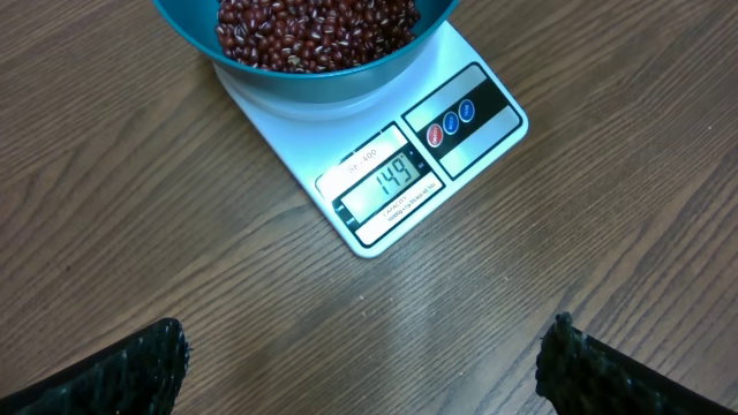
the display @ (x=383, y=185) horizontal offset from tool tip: 0.008 m right
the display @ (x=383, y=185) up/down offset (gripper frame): 0.021 m down
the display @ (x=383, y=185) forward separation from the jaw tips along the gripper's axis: 0.155 m
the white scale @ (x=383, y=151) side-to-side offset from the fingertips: 0.009 m right
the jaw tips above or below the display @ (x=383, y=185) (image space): below
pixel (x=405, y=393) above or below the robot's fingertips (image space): below
